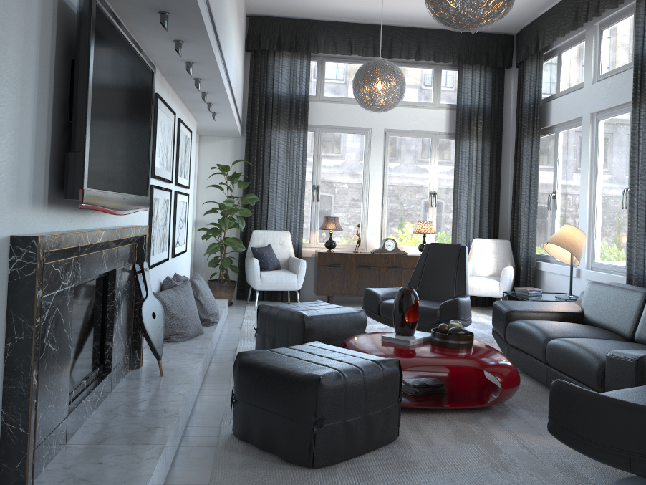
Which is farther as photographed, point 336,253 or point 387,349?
point 336,253

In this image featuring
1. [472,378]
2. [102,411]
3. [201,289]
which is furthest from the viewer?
[201,289]

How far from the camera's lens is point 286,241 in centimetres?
722

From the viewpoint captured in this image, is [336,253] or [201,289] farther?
[336,253]

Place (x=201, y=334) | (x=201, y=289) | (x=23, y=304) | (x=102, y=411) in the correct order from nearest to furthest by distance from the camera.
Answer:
(x=23, y=304) → (x=102, y=411) → (x=201, y=334) → (x=201, y=289)

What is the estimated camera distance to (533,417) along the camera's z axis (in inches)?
131

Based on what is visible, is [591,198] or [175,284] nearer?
[175,284]

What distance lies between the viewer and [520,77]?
7.34 meters

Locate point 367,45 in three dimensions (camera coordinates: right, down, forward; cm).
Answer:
(52, -230, 730)

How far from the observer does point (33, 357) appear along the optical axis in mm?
1819

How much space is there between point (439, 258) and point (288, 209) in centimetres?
241

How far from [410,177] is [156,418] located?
17.9ft

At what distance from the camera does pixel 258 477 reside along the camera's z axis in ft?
8.13

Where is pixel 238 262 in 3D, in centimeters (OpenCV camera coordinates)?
(-99, 23, 745)

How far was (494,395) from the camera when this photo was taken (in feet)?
11.9

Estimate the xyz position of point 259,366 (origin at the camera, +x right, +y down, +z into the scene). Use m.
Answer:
(-0.27, 0.53, 2.79)

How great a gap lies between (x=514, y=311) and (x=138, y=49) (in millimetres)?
3060

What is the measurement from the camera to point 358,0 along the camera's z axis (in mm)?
6579

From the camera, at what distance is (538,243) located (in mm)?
7136

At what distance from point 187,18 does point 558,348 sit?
2.67 meters

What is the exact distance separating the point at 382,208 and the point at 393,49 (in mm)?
1878

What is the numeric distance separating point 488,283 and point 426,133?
197cm

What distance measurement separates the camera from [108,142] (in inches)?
92.9
